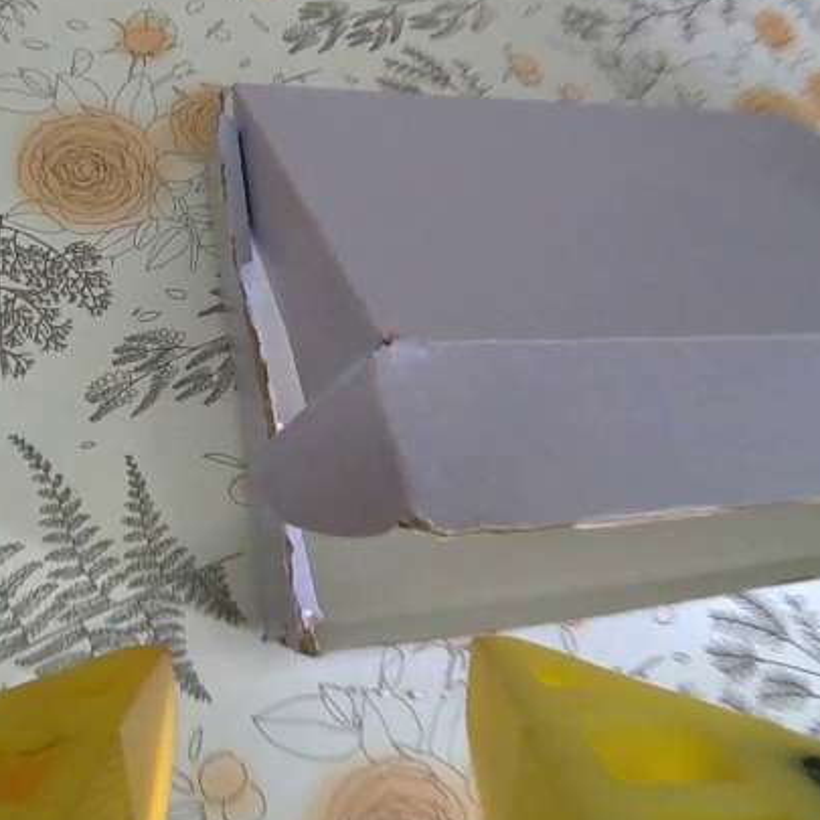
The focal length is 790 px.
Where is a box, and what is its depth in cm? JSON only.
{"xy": [578, 359], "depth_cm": 11.8}
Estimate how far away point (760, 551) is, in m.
0.23
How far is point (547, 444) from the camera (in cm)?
11.3
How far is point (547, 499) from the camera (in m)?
0.11
